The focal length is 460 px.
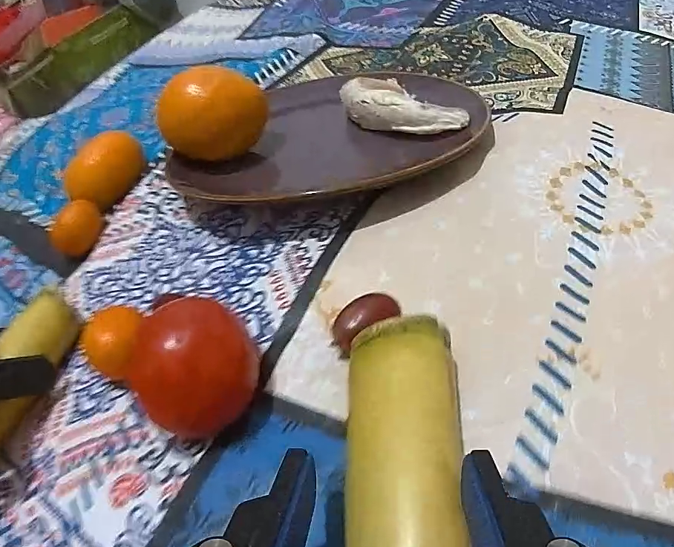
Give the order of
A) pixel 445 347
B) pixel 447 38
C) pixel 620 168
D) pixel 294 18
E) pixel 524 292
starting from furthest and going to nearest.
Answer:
1. pixel 294 18
2. pixel 447 38
3. pixel 620 168
4. pixel 524 292
5. pixel 445 347

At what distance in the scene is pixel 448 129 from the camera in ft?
0.80

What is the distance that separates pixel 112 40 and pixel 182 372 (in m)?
1.62

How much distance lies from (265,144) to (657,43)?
1.201ft

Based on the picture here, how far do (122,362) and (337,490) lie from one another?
10.3cm

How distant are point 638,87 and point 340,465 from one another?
14.09 inches

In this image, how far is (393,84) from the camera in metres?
0.31

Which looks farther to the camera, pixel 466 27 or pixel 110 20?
pixel 110 20

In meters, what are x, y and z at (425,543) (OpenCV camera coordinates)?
(0.020, 0.064, 0.095)

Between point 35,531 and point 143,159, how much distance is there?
24.5 cm

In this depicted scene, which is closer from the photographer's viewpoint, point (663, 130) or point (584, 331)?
point (584, 331)

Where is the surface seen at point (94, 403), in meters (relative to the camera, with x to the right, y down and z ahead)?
(-0.111, 0.053, 0.180)

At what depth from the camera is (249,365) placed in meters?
0.15

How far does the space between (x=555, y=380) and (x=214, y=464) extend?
124 millimetres

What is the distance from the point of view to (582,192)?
20.1cm

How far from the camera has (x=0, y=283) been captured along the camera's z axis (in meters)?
0.27

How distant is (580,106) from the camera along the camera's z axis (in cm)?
25.3

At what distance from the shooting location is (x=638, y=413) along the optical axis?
12.7 centimetres

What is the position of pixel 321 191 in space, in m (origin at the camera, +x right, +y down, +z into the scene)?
(-0.007, -0.035, 0.195)

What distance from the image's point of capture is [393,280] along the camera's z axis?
7.42 inches

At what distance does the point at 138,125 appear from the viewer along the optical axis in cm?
37.0

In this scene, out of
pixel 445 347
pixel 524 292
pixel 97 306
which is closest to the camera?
pixel 445 347
